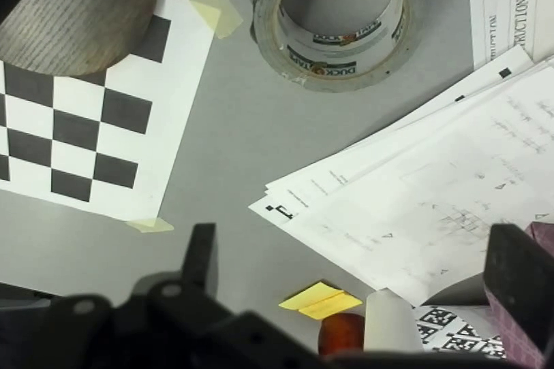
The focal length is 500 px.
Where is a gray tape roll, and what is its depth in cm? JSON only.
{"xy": [334, 63], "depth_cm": 33.3}
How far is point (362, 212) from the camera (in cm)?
49.1
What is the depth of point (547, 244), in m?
0.458
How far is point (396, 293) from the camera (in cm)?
59.4
